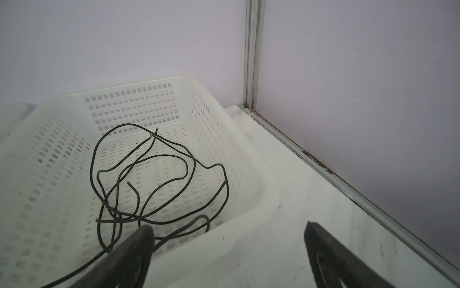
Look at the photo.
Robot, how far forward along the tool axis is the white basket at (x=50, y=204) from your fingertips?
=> 0.081m
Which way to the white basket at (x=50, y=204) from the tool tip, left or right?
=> left
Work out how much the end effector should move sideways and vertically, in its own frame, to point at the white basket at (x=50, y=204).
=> left: 0.212m and down: 0.066m
